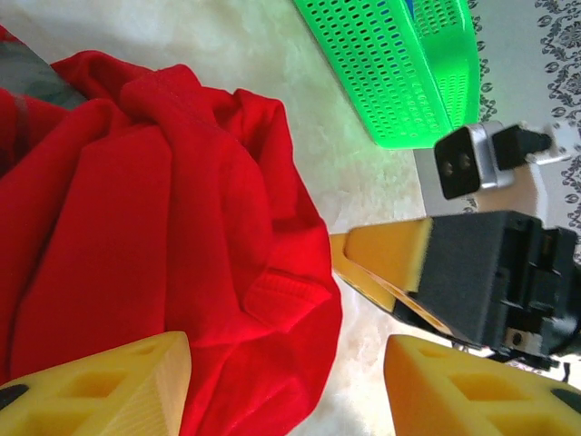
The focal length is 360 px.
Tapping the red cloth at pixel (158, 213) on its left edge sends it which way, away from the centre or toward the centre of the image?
toward the centre
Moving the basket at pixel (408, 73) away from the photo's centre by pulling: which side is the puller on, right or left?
right
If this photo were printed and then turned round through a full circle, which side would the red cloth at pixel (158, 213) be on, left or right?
left
